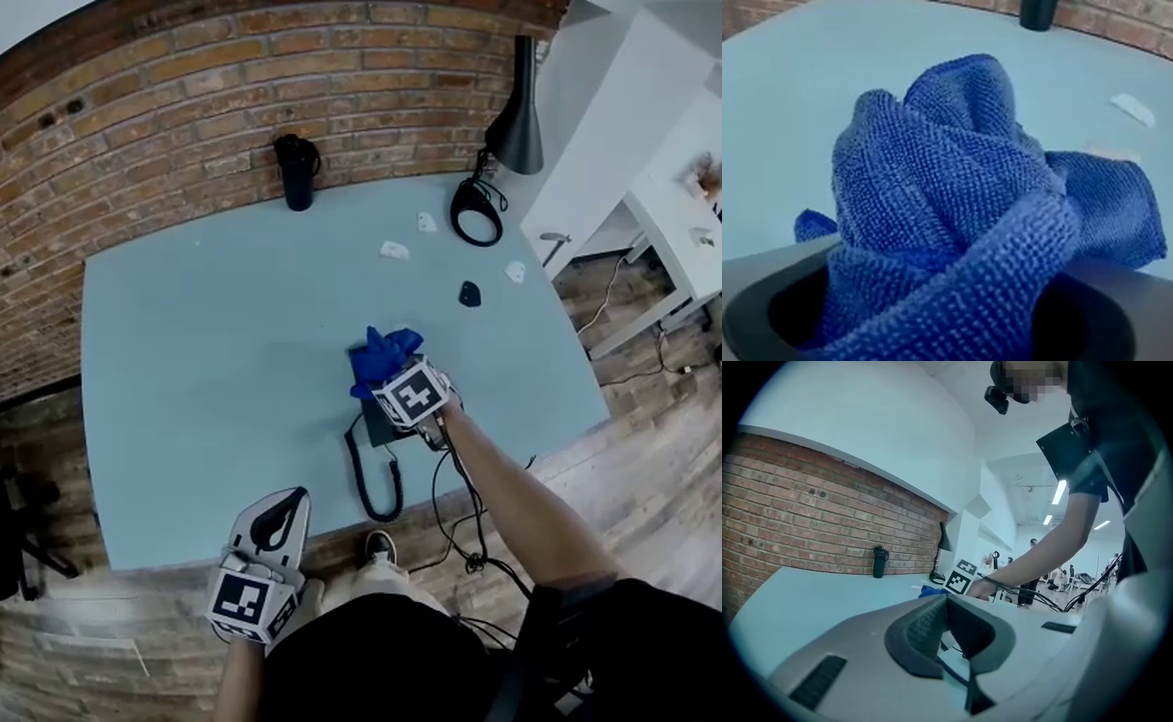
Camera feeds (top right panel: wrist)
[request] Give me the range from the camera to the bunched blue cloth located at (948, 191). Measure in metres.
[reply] Depth: 0.076 metres.
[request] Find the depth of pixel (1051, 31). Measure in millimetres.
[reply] Depth: 445 millimetres.
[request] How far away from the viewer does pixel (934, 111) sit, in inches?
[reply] Roughly 3.6 inches from the viewpoint.
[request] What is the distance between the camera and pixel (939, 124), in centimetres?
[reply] I'd say 8.9 centimetres.
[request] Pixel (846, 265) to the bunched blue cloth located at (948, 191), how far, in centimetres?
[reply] Best guess: 3.7 centimetres.
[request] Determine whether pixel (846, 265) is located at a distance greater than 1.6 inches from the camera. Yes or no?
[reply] yes
